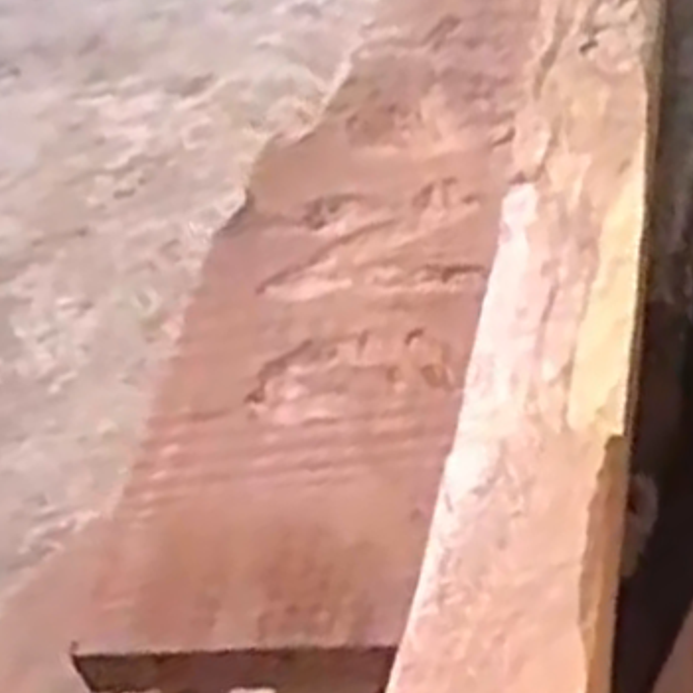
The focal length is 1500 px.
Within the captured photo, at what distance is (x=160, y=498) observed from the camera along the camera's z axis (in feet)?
1.286

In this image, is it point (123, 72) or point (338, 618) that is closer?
point (338, 618)

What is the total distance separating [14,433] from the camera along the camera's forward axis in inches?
56.48

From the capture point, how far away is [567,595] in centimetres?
30.3

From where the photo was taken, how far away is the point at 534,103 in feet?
1.495

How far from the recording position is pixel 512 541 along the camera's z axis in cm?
32.1

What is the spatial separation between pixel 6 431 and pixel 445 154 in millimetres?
1029

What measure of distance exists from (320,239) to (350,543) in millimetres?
120

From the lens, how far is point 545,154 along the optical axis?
426 mm

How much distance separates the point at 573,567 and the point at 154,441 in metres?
0.140

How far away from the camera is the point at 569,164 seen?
0.419 metres

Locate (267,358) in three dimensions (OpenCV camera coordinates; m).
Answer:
(-0.022, 0.003, 0.421)

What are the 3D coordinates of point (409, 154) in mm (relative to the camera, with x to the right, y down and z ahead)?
(20, -61, 477)

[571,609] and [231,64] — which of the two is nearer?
[571,609]

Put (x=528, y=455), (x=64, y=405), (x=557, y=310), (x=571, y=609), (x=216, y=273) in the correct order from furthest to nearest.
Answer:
1. (x=64, y=405)
2. (x=216, y=273)
3. (x=557, y=310)
4. (x=528, y=455)
5. (x=571, y=609)

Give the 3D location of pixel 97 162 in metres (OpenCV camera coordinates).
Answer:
(-0.297, -0.221, 1.855)

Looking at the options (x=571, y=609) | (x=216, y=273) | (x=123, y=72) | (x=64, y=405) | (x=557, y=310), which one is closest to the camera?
(x=571, y=609)

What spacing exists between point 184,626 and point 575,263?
0.445ft

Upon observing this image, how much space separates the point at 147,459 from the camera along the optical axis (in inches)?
15.91

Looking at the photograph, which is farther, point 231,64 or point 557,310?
point 231,64

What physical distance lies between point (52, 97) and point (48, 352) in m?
0.601

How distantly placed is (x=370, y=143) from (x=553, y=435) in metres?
0.168

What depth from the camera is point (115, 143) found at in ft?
6.106
